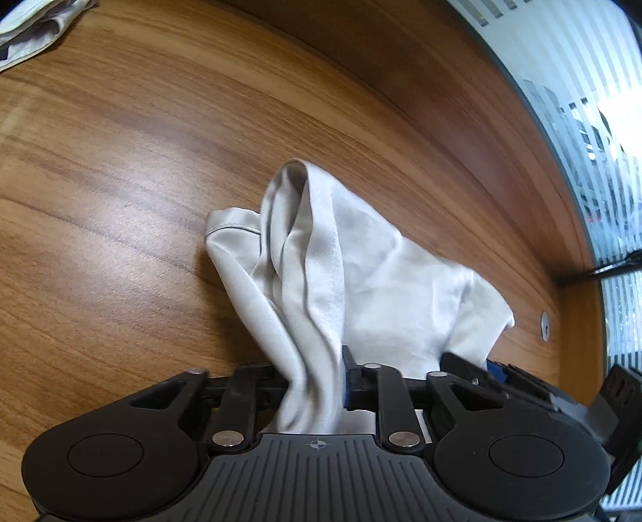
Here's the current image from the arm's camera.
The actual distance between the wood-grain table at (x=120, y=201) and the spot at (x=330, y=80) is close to 21 cm.
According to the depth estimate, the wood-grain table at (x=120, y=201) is 13 cm from the camera.
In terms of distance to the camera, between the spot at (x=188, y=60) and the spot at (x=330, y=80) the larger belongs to the spot at (x=330, y=80).
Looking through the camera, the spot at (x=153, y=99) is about 14 cm away.
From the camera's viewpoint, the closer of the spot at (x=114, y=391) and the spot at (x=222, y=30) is the spot at (x=114, y=391).
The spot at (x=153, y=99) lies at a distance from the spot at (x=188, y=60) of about 5 cm.
